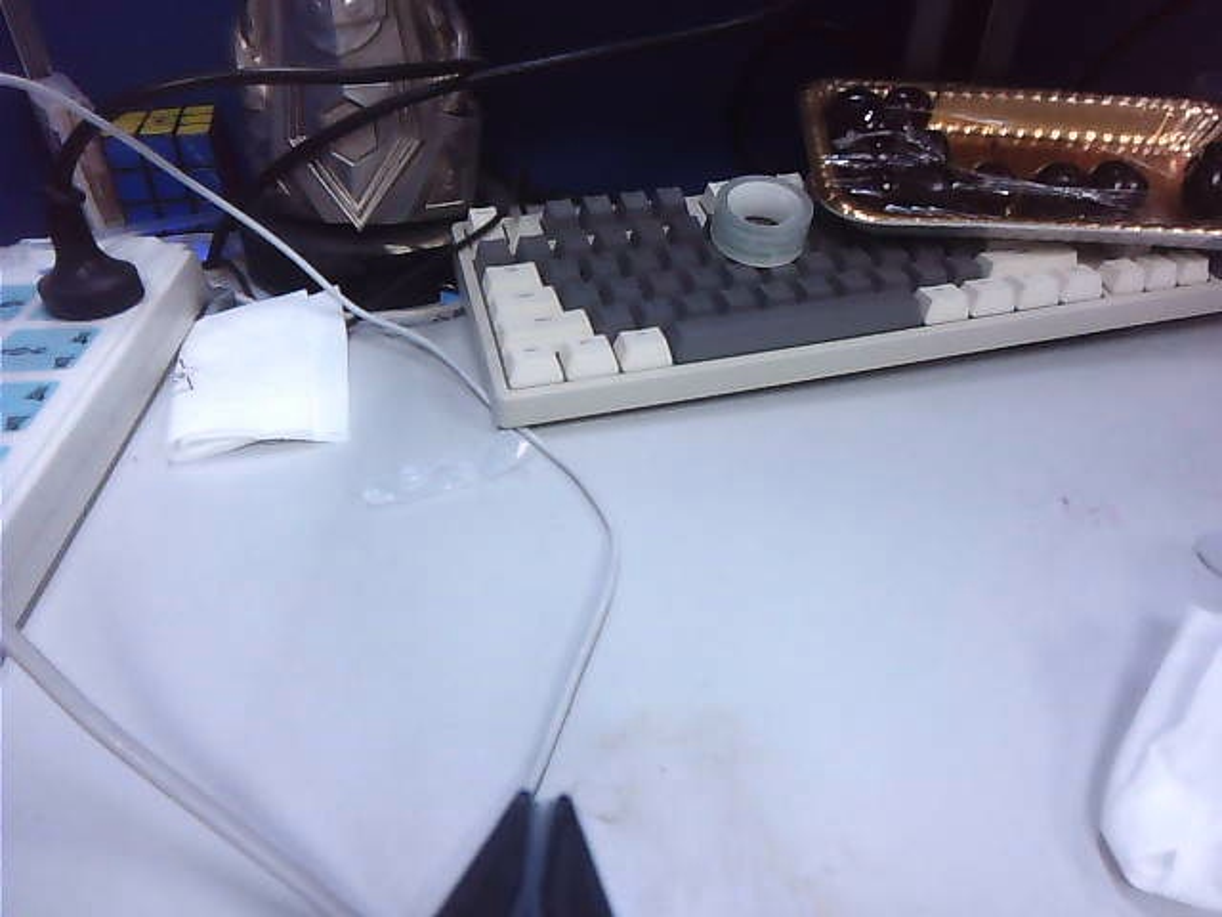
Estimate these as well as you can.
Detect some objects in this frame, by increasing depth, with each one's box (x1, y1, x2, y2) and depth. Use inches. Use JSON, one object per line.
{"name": "white folded tissue", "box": [1102, 609, 1222, 909], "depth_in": 9.0}
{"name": "white power strip", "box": [0, 237, 204, 623], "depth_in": 12.7}
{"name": "white mechanical keyboard", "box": [458, 183, 1222, 428], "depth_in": 15.1}
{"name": "white folded tissue", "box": [168, 292, 349, 460], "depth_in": 15.2}
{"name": "dark round fruit", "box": [890, 164, 953, 208], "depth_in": 16.4}
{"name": "clear tape roll", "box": [710, 176, 813, 267], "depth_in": 16.4}
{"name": "clear plastic wrapper", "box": [802, 80, 1222, 248], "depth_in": 16.8}
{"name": "dark round fruit", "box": [1090, 160, 1149, 212], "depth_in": 17.0}
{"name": "dark round fruit", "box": [903, 128, 949, 162], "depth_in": 17.0}
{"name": "silver robot helmet figure", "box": [235, 0, 479, 229], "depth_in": 17.2}
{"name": "dark round fruit", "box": [1035, 162, 1088, 189], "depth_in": 17.2}
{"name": "dark round fruit", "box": [884, 86, 934, 130], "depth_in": 17.7}
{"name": "dark round fruit", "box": [825, 86, 884, 141], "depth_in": 17.8}
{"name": "gold plastic tray", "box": [800, 78, 1222, 248], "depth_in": 18.6}

